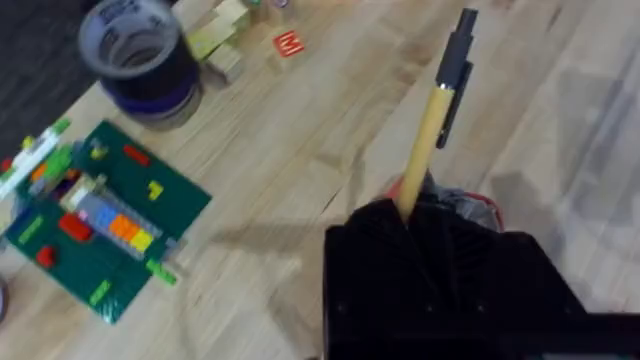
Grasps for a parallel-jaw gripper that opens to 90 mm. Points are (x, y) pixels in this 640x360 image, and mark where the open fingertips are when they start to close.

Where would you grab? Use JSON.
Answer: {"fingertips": [[271, 63], [305, 46]]}

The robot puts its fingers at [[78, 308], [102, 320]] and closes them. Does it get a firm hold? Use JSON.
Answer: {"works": false, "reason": "misses"}

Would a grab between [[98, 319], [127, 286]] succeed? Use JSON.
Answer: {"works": false, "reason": "misses"}

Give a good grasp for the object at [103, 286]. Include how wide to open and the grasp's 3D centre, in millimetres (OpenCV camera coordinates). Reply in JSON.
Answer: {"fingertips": [[92, 282], [114, 302]], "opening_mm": 32, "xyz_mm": [-220, 112, 375]}

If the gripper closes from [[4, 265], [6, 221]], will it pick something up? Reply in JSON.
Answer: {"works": false, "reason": "misses"}

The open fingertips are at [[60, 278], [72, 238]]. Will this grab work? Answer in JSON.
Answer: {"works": false, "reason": "misses"}

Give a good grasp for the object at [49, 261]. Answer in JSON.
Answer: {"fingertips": [[44, 276], [56, 236]]}

